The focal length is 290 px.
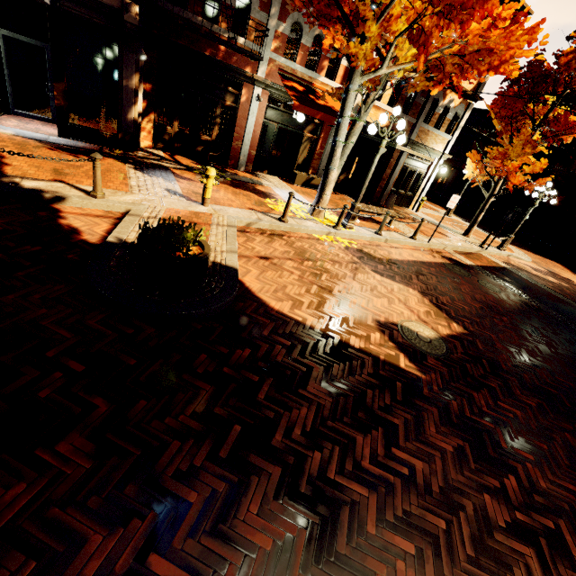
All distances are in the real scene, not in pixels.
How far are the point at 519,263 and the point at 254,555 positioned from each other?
58.9 ft

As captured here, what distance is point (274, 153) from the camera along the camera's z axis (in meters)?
14.1

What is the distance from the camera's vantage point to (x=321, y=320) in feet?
16.4

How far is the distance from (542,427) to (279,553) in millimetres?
4547

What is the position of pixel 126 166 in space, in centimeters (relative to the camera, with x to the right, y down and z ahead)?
(-457, -342, 815)

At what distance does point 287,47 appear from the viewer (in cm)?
1079

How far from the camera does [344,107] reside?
8.00m

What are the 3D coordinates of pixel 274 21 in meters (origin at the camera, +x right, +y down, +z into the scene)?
(-0.48, -9.18, 9.91)

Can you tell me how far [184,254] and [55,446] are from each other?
2.48m

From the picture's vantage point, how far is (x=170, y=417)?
9.25 feet

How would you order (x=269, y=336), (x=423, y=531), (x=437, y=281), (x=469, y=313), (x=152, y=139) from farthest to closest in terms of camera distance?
1. (x=152, y=139)
2. (x=437, y=281)
3. (x=469, y=313)
4. (x=269, y=336)
5. (x=423, y=531)

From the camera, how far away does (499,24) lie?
251 inches

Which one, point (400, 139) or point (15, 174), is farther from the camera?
point (400, 139)

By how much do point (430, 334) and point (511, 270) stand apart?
10246mm

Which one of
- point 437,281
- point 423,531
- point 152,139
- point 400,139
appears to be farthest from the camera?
point 152,139

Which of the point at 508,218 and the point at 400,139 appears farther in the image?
the point at 508,218

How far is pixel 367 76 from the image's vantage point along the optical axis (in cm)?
750

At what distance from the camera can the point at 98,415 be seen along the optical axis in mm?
2629

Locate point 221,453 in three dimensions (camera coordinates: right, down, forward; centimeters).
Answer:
(-62, 154, 268)

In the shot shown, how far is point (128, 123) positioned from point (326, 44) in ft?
21.3

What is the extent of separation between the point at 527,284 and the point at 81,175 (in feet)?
50.9

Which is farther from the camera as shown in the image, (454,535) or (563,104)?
(563,104)

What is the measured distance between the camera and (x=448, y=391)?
447 cm
